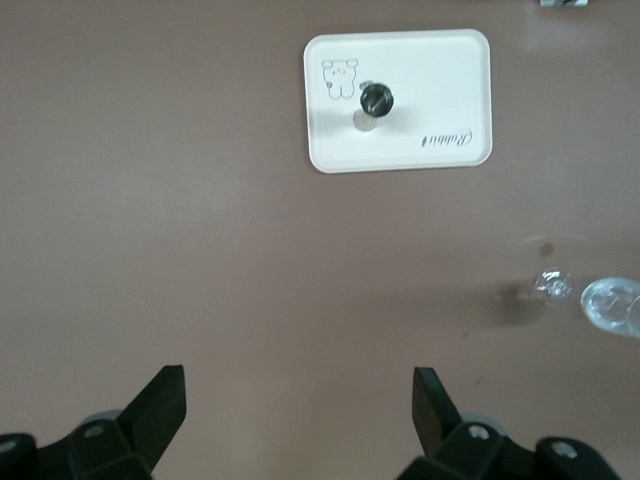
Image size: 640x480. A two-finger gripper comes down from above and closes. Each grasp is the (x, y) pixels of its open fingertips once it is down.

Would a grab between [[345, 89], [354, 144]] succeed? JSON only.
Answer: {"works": false, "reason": "misses"}

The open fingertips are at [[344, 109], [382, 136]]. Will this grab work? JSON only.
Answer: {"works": false, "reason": "slips"}

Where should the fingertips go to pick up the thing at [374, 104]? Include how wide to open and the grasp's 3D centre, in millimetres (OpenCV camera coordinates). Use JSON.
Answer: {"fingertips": [[355, 91], [394, 116]], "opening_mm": 66, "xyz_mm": [75, -201, 555]}

